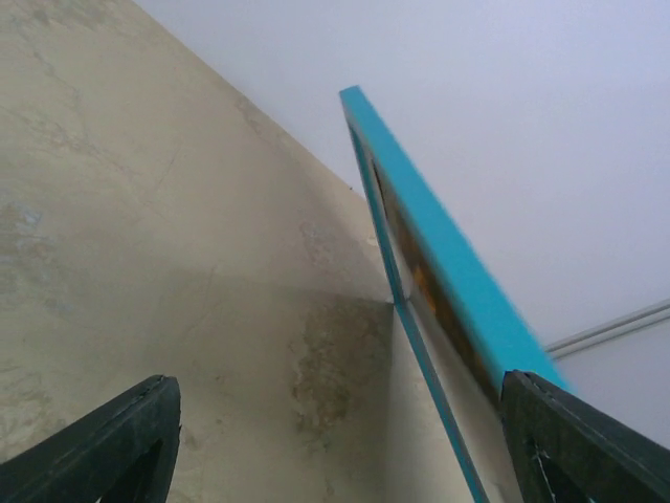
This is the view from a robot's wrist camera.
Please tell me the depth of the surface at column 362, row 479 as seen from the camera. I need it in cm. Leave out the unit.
40.3
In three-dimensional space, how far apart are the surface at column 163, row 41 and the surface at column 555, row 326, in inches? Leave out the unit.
36.3
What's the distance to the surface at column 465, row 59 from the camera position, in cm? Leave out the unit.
54.7
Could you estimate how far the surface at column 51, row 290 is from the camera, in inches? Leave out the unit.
11.6
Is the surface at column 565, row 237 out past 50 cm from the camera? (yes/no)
Yes
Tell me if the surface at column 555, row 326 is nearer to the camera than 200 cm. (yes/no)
Yes
